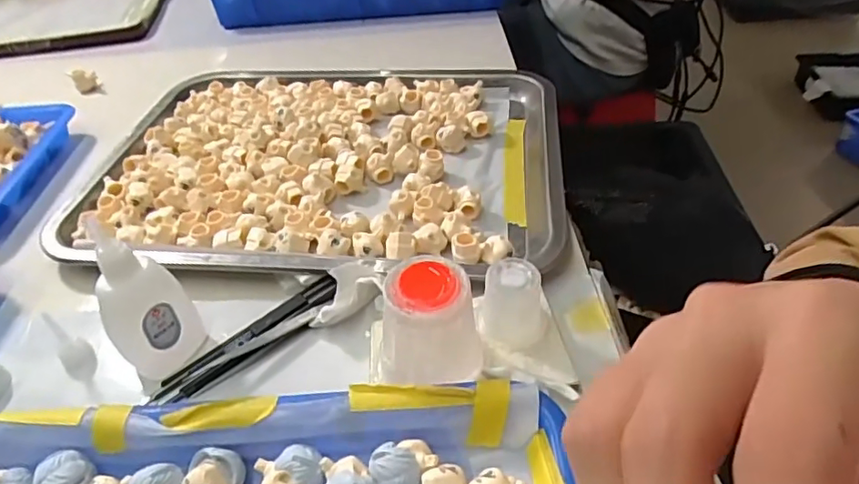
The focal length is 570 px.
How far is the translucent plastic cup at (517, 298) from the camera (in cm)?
30.7
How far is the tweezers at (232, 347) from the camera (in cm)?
32.4
